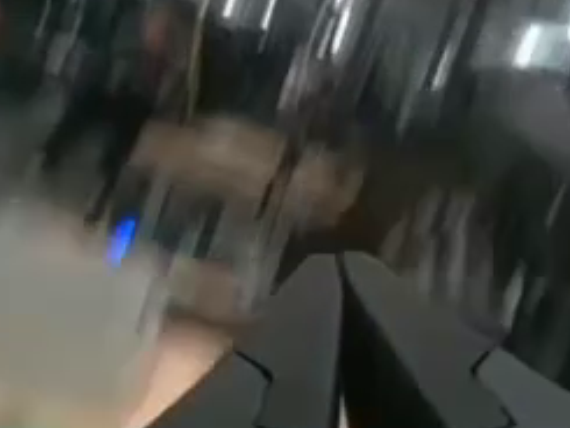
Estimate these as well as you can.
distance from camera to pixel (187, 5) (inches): 144.4
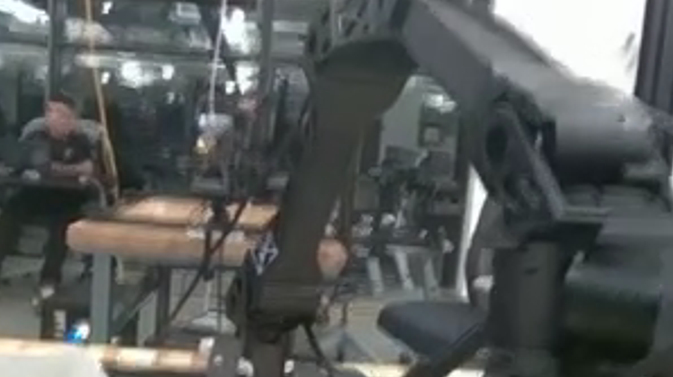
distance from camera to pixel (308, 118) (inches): 23.8
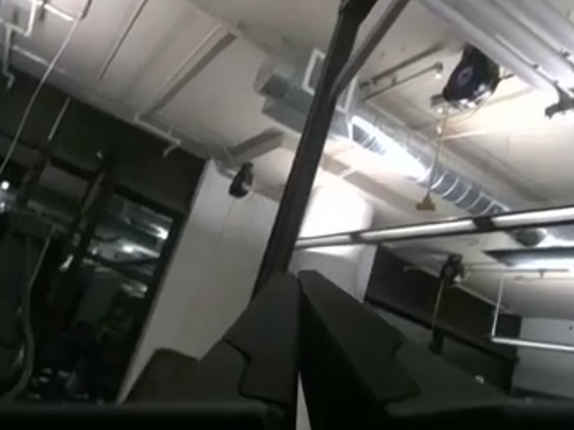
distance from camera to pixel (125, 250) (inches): 153.9
